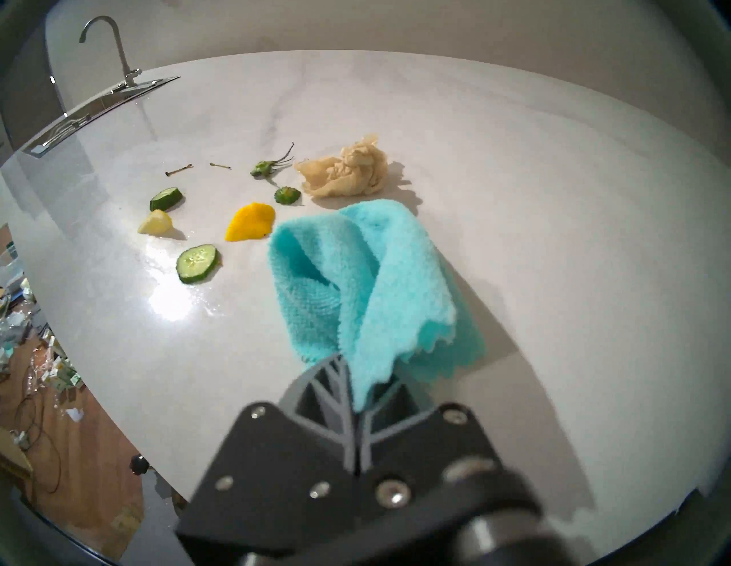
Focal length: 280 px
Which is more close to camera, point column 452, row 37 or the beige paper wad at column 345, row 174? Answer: I'd say the beige paper wad at column 345, row 174.
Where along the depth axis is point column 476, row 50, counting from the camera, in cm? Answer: Approximately 68.0 cm.
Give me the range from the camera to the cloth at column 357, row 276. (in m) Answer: Approximately 0.116 m.
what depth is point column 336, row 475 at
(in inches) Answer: 2.1 in or so.
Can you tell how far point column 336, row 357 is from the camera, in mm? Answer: Somewhere near 104 mm.
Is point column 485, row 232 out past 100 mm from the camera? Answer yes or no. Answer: yes
